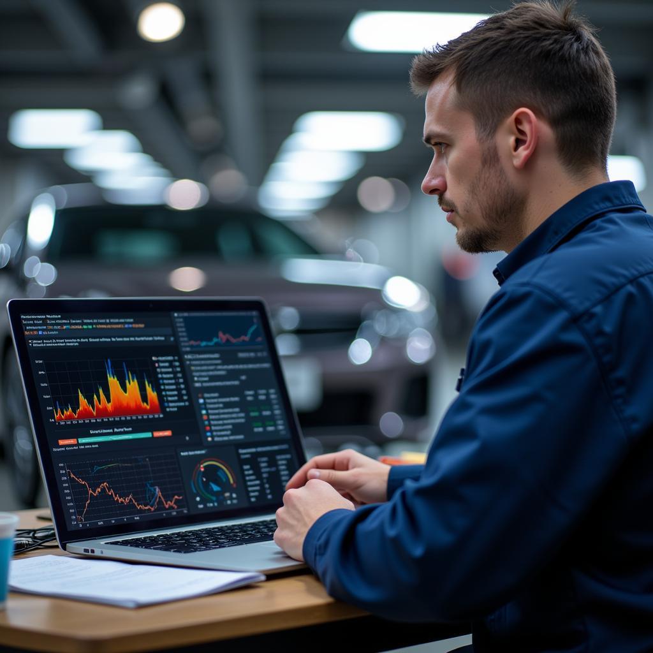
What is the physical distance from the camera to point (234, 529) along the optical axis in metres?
1.53

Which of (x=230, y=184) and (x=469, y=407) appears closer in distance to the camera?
(x=469, y=407)

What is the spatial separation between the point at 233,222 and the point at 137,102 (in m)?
6.80

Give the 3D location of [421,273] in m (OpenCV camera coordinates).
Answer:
(2.22, -1.25, 21.50)

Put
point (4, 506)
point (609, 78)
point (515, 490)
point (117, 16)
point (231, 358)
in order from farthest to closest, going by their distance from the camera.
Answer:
point (117, 16) > point (4, 506) > point (231, 358) > point (609, 78) > point (515, 490)

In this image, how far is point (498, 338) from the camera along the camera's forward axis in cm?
111

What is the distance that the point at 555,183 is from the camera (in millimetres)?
1339

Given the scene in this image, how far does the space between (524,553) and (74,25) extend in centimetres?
814

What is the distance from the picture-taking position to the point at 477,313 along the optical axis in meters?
16.5

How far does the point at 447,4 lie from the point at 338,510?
25.4 ft

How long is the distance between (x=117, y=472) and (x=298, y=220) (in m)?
4.18

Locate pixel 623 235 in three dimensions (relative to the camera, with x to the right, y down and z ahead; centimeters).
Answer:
(40, -12, 122)

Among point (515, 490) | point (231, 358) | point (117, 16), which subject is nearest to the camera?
point (515, 490)

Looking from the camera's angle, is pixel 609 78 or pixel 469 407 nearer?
pixel 469 407

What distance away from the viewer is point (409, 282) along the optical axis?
5000 millimetres

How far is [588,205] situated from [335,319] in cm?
316

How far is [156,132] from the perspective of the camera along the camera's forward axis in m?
14.6

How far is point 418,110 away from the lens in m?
13.4

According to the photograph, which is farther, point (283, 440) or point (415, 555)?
point (283, 440)

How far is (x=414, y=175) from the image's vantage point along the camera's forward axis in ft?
68.0

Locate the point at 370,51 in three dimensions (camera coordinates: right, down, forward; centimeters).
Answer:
(47, -294, 982)

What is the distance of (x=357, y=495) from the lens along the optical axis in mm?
1629

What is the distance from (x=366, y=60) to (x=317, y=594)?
31.1 ft
